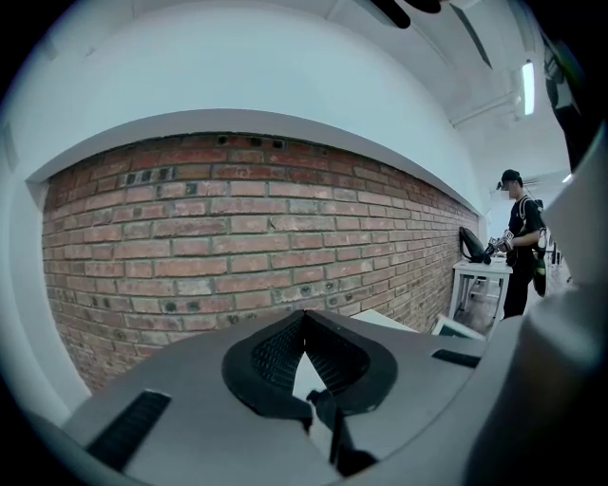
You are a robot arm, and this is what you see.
[INFO] camera range gap the surface at x=393, y=286 over the surface at x=294, y=214: 18 cm
[INFO] the surface at x=241, y=221 z-depth: 41 cm
[INFO] straight-line distance the surface at x=256, y=233 to the surface at x=294, y=214: 14 cm
[INFO] the surface at x=315, y=228-the surface at x=256, y=233 closer to camera: The surface at x=256, y=233
[INFO] the surface at x=311, y=304 camera distance: 48 cm
[INFO] measured depth of the surface at x=266, y=147: 44 cm
